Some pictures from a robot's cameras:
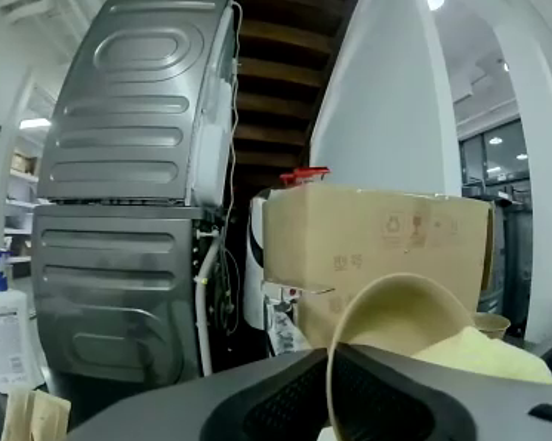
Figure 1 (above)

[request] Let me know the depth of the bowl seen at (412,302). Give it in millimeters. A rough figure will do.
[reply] 121 millimeters.
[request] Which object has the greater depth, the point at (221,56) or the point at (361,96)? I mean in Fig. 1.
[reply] The point at (361,96).
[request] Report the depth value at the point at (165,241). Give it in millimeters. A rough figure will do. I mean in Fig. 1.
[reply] 546 millimeters.
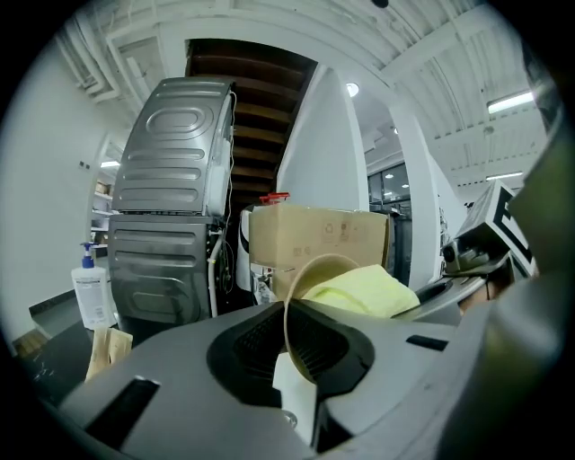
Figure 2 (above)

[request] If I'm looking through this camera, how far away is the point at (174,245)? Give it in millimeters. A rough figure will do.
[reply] 444 millimeters.
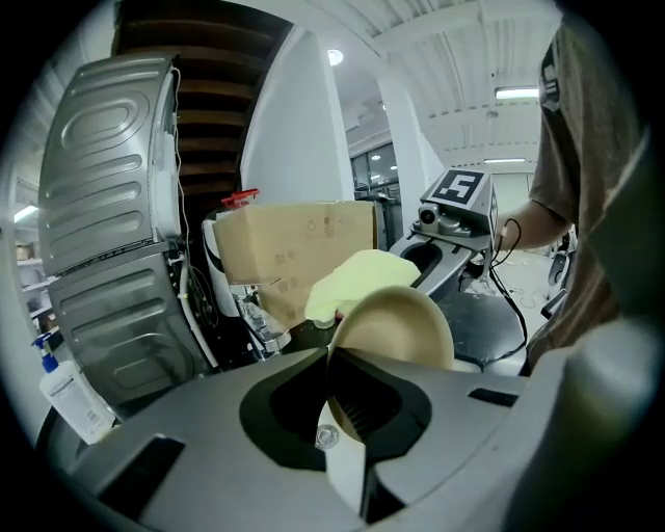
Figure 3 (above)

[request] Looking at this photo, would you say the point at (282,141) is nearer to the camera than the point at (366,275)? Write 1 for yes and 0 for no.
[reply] 0
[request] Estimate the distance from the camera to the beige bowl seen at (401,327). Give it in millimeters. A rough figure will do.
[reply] 136 millimeters.
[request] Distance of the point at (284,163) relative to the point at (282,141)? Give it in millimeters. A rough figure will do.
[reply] 185 millimeters.
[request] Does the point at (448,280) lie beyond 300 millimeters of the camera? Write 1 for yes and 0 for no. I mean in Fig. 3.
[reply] 0
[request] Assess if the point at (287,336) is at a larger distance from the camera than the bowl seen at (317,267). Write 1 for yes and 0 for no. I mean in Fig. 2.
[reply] 0
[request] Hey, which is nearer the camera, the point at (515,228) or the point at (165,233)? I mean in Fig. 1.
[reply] The point at (165,233).
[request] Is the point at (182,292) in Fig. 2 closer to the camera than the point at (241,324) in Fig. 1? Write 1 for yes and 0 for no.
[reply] 1
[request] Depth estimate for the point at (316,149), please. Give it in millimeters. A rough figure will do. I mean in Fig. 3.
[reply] 796 millimeters.
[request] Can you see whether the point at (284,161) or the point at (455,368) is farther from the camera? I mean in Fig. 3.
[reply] The point at (284,161).
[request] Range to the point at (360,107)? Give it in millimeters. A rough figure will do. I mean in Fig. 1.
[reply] 1255 millimeters.
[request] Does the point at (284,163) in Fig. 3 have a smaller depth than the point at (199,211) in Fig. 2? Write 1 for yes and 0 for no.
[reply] 0
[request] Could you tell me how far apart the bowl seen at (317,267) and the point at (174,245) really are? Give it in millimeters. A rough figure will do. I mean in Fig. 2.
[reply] 569 millimeters.
